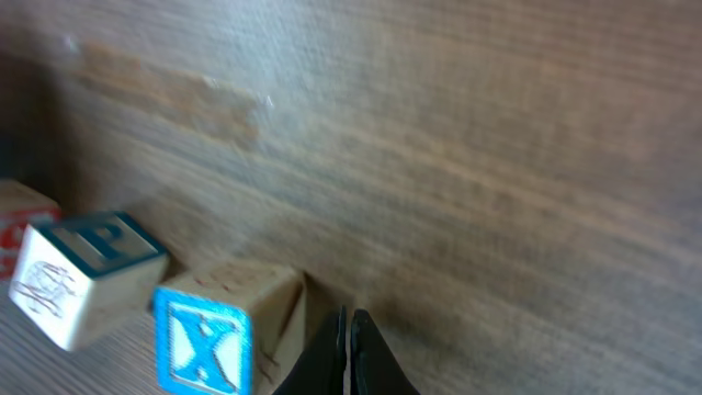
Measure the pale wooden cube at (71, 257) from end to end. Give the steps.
Actual size: about 4.1 cm
Opposite edges: (39, 225), (131, 317)
Size in the image = sqrt((131 - 39)^2 + (317 - 225)^2) = 130 px
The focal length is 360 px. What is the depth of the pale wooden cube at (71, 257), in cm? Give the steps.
Distance from the camera = focal length * actual size / size in the image = 360 * 4.1 / 130 = 11.4 cm
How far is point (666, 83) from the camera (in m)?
0.075
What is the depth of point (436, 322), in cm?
9.8
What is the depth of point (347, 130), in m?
0.100
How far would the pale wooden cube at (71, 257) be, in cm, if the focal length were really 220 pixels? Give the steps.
Distance from the camera = focal length * actual size / size in the image = 220 * 4.1 / 130 = 6.9 cm
